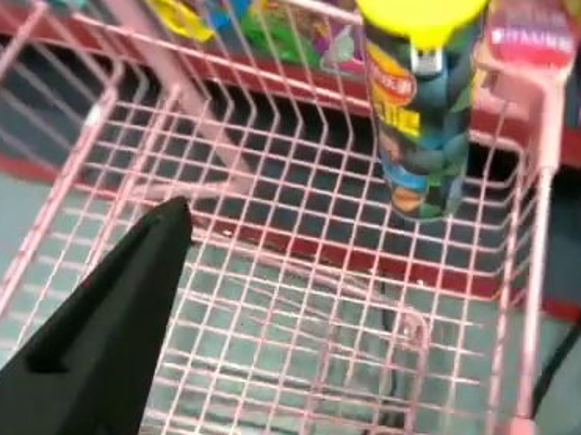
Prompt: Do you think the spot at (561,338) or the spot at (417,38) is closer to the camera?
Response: the spot at (417,38)

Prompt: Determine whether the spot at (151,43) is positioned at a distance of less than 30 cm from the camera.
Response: No.

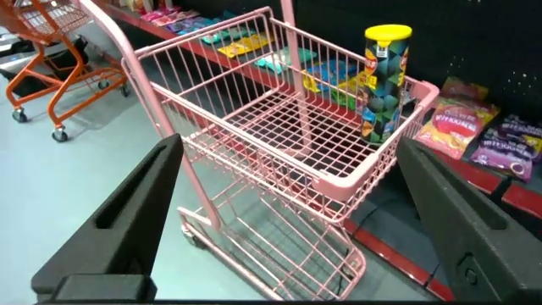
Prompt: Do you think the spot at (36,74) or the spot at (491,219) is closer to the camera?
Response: the spot at (491,219)

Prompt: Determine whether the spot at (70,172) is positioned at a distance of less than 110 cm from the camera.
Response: No.

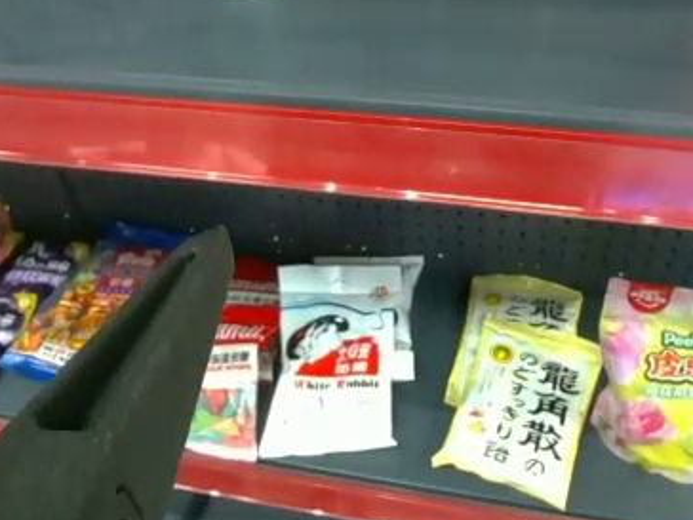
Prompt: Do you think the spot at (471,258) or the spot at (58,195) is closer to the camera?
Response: the spot at (471,258)

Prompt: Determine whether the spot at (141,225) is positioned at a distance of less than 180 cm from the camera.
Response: Yes.

